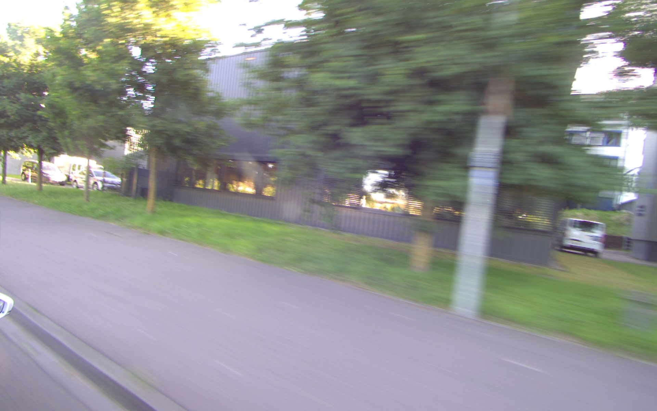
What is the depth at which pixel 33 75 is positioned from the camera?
595 inches

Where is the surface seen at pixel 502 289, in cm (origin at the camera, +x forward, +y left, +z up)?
(626, -320, -134)

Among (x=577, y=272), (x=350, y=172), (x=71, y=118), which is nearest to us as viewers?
(x=350, y=172)

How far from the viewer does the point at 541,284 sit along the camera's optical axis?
21.8ft

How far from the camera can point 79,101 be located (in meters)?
9.54

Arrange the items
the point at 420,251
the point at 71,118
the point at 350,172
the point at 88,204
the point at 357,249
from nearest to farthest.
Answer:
the point at 350,172, the point at 420,251, the point at 357,249, the point at 71,118, the point at 88,204

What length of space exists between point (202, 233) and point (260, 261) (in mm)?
3023

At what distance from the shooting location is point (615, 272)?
11.8m

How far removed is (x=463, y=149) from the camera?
206 inches

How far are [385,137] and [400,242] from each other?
26.6 ft

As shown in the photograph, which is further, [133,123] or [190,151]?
[190,151]

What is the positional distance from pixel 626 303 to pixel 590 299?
1.64 feet

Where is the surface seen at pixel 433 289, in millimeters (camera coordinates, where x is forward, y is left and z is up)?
(6096, -1874, -1300)

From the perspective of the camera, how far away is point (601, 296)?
20.4 ft

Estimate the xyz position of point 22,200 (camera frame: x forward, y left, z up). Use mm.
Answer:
(14502, 13211, 588)

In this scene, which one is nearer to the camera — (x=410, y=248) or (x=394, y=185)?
(x=394, y=185)

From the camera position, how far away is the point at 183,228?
9.72 meters

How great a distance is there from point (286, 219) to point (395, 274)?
9.24 meters

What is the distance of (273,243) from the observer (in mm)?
8620

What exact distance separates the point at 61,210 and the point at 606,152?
16.3 m

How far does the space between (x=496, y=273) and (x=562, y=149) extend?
3179 millimetres

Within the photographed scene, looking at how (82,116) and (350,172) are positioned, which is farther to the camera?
(82,116)

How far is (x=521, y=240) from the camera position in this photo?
1056 centimetres
